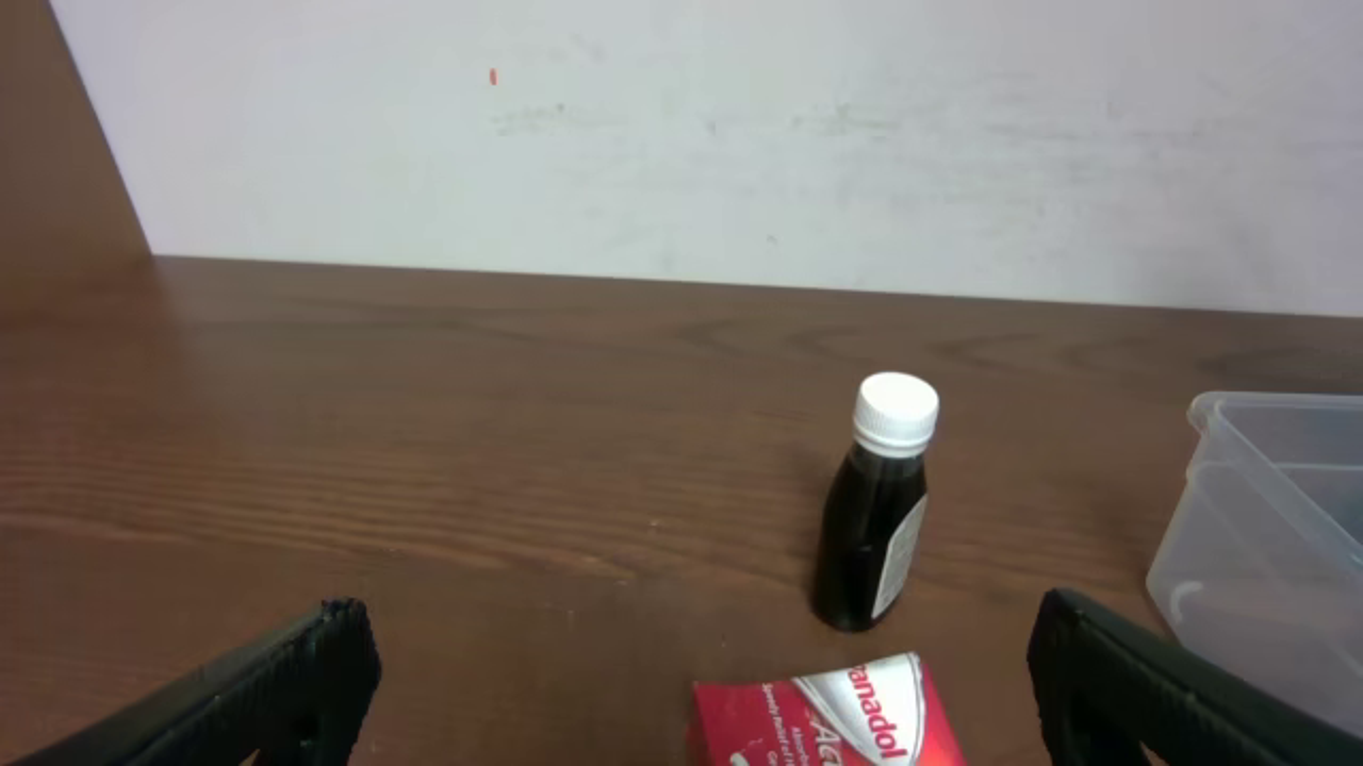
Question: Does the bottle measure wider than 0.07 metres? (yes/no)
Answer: No.

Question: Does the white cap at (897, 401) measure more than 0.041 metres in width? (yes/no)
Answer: No.

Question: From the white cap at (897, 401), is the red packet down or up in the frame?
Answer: Down.

